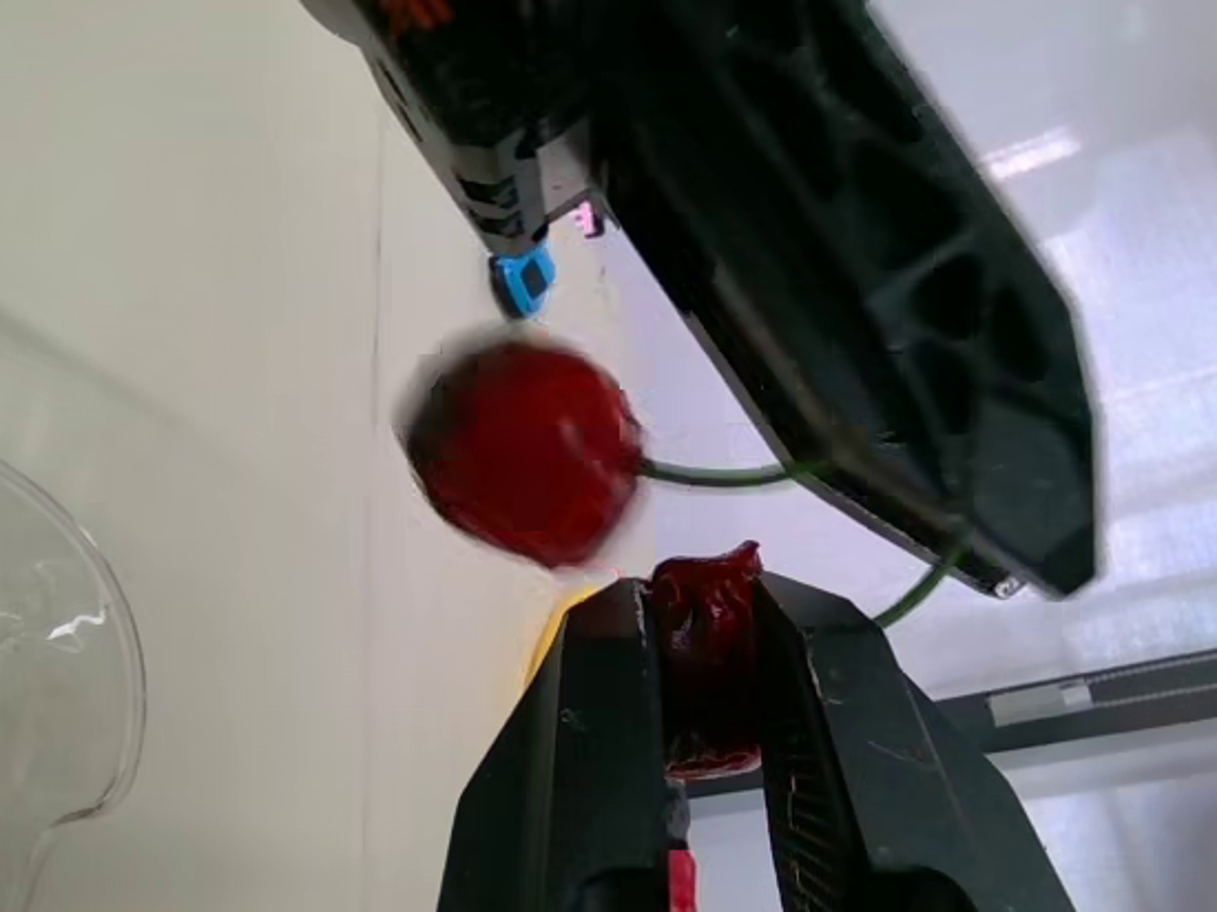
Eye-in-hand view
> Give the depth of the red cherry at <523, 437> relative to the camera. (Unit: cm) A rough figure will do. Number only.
10
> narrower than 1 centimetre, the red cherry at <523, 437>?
no
